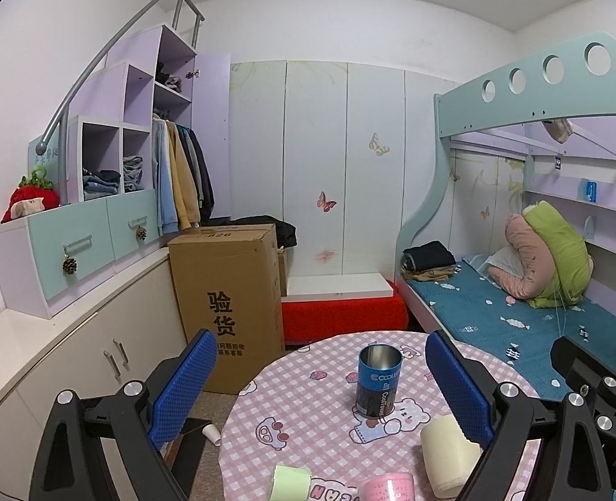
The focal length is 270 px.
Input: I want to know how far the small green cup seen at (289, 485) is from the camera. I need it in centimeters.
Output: 22 centimeters
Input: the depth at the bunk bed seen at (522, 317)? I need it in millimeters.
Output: 1060 millimeters
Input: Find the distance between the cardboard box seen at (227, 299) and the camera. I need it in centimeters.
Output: 113 centimeters
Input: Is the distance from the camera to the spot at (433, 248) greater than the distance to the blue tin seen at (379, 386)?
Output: yep
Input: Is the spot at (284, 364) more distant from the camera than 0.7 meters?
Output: nope
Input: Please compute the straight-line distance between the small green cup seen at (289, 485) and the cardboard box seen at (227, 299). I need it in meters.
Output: 0.97 meters
